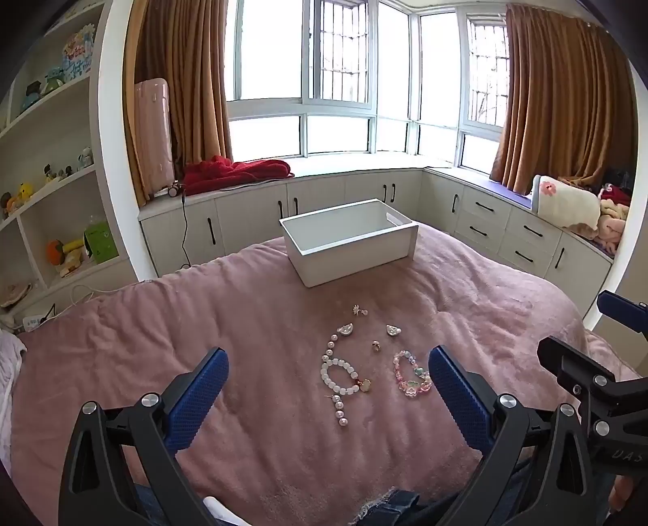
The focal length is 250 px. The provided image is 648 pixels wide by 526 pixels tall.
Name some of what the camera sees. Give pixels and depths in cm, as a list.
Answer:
- pink bed cover (162,324): 44.5 cm
- box (348,243): 50.2 cm

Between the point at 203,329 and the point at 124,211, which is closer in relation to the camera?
the point at 203,329

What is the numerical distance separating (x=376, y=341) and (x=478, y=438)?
0.356m

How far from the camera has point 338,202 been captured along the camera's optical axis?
53.00 inches

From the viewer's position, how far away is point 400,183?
5.019ft

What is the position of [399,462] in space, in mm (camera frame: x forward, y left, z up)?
(241, -92, -231)

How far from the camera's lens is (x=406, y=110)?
1968 mm

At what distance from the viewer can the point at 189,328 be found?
44.1 cm

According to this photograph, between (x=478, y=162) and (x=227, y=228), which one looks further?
(x=478, y=162)

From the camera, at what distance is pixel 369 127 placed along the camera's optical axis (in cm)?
188.9

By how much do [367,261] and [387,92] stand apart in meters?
2.118

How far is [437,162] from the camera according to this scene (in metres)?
1.915

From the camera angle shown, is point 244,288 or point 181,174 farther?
point 181,174

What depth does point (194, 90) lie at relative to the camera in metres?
0.885

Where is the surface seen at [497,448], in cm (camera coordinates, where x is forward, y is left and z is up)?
(4.4, -4.7, -4.7)

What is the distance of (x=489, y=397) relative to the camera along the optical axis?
6.9cm

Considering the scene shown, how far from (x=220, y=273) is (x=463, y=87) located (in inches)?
91.80

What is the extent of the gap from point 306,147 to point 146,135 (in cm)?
119.2
